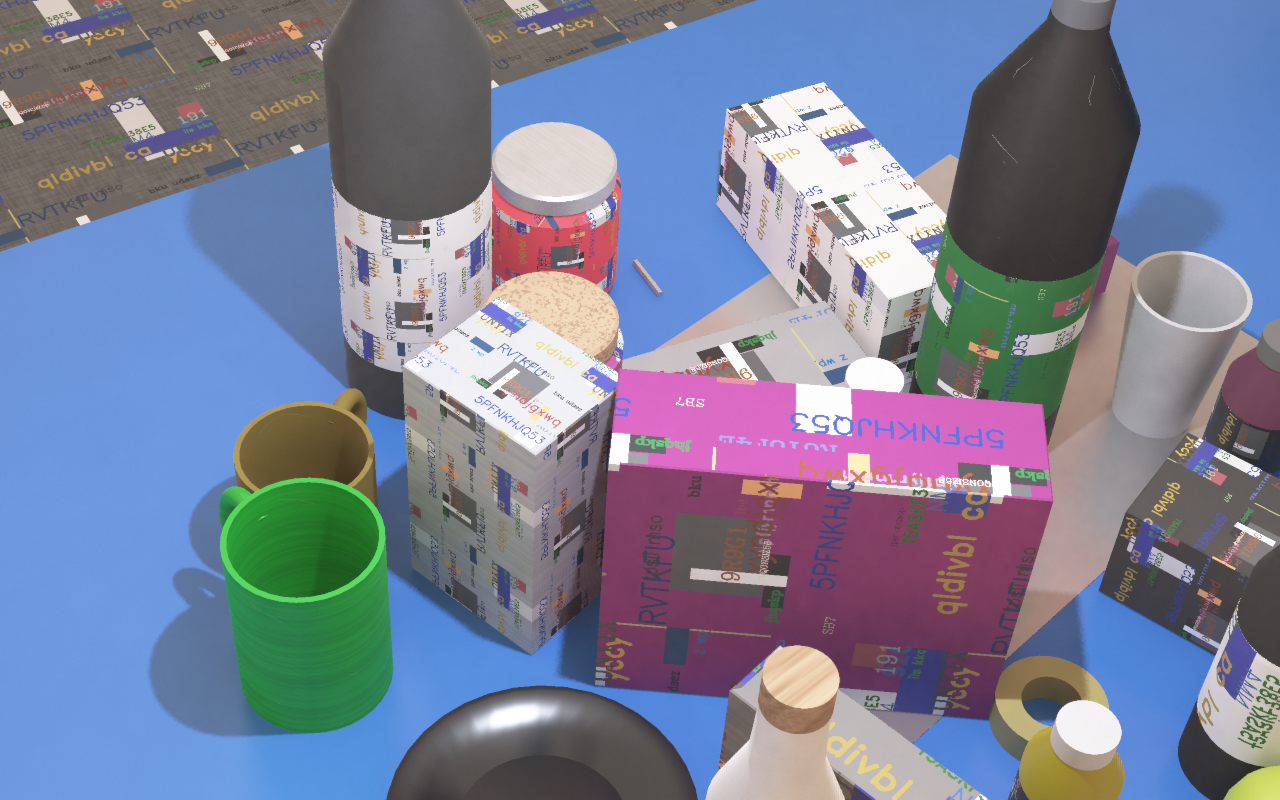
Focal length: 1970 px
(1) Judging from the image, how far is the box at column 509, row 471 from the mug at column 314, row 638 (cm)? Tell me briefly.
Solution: About 12.4cm apart.
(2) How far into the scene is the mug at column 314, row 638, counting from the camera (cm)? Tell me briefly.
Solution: Depth: 95.2cm.
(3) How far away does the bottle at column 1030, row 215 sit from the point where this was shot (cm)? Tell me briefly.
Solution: Roughly 101.5cm from the viewpoint.
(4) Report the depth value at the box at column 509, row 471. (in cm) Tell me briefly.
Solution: It's about 96.0cm away.
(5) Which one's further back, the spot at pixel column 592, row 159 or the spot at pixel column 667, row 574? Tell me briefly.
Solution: The spot at pixel column 592, row 159, I'd say.
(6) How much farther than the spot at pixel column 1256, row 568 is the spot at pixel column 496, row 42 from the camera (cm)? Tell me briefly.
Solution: Approximately 152.8cm.
